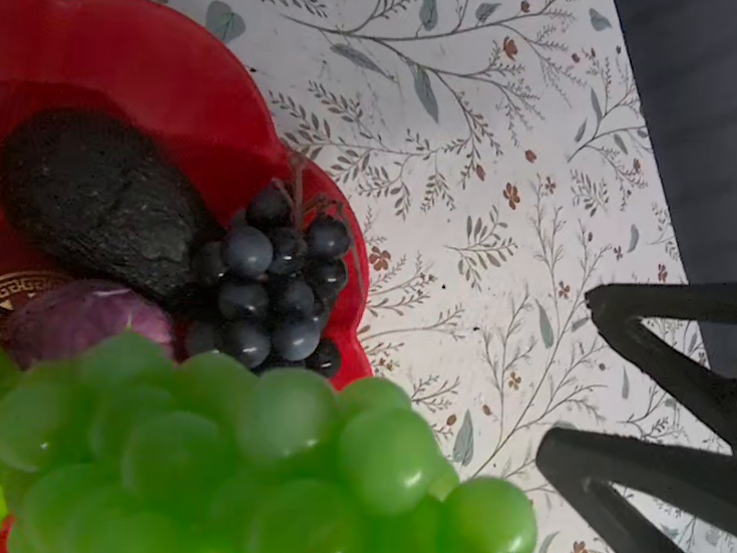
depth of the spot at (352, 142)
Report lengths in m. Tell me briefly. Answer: Around 0.412 meters.
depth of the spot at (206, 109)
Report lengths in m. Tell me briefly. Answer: Around 0.328 meters.
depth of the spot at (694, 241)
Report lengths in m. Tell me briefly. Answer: Around 0.652 meters.
